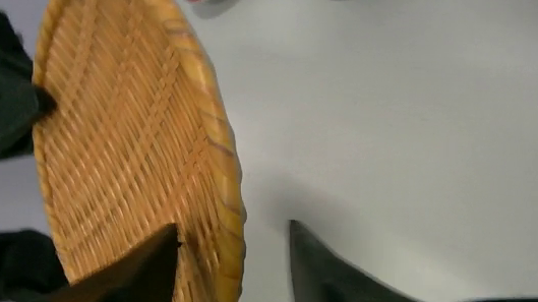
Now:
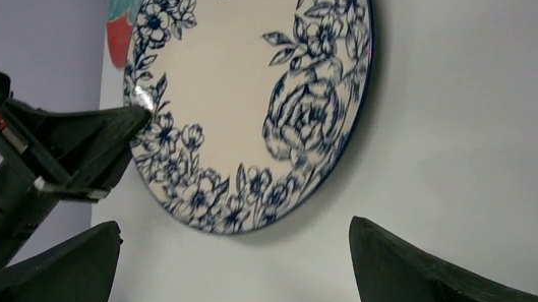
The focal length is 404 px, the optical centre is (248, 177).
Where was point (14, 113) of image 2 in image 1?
moved
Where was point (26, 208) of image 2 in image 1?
moved
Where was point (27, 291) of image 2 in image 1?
on the gripper
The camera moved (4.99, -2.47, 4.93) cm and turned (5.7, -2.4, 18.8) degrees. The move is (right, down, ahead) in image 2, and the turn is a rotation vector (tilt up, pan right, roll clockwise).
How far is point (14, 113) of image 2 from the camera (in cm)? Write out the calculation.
Same point in image 1: it moved, so can't triangulate
Estimated depth ≈ 31.3 cm
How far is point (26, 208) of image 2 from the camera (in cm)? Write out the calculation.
Same point in image 1: it moved, so can't triangulate
Estimated depth ≈ 32.4 cm
